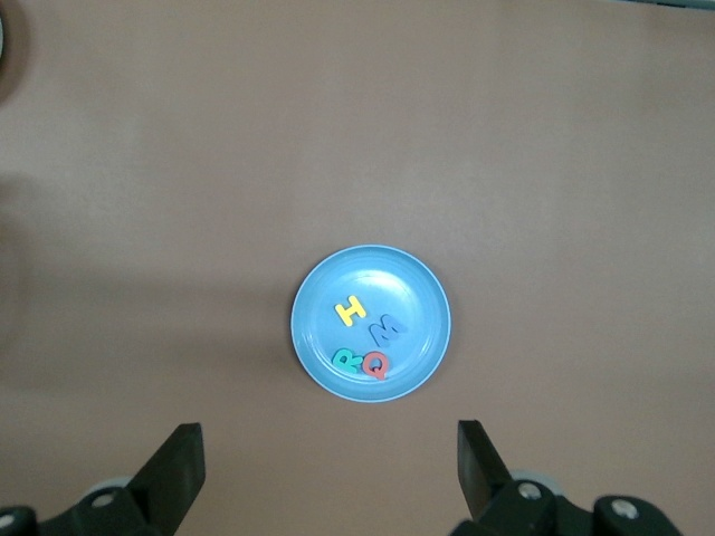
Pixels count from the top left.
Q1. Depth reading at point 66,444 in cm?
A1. About 55.7 cm.

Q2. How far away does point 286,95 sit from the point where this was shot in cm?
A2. About 54.5 cm.

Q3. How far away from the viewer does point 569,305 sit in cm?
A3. About 56.4 cm.

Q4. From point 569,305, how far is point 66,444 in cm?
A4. About 68.1 cm.

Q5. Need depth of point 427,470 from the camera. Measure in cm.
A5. About 56.9 cm.

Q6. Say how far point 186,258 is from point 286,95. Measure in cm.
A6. About 24.3 cm.

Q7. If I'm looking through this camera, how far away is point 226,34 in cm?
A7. About 54.0 cm.

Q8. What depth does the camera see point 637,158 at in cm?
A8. About 55.9 cm.

